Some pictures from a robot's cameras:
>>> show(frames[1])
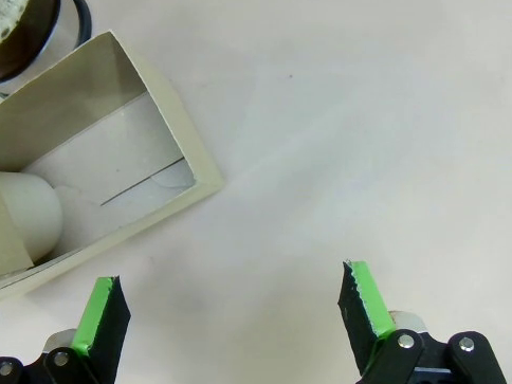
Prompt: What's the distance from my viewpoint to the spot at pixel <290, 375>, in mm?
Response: 233

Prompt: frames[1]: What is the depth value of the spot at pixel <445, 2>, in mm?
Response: 236

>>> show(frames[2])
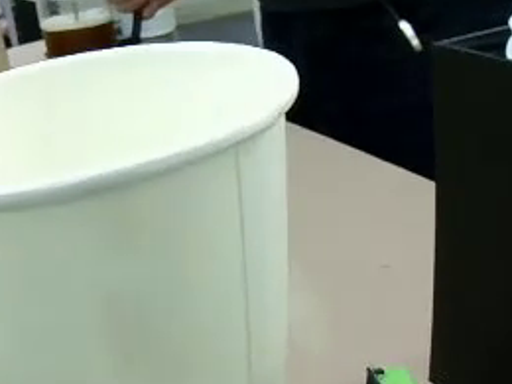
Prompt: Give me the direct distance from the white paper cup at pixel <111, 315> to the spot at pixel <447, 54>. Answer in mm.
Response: 167

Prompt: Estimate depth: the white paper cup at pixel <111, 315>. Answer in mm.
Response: 111

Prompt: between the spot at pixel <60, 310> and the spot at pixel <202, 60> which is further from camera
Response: spot at pixel <202, 60>

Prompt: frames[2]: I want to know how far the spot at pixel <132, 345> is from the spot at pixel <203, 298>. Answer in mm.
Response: 14

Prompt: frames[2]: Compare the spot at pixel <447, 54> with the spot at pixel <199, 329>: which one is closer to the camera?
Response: spot at pixel <199, 329>

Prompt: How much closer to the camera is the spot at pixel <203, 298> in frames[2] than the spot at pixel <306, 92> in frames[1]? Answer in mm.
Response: 122

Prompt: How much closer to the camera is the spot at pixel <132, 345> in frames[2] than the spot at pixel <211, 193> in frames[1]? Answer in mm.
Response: 125

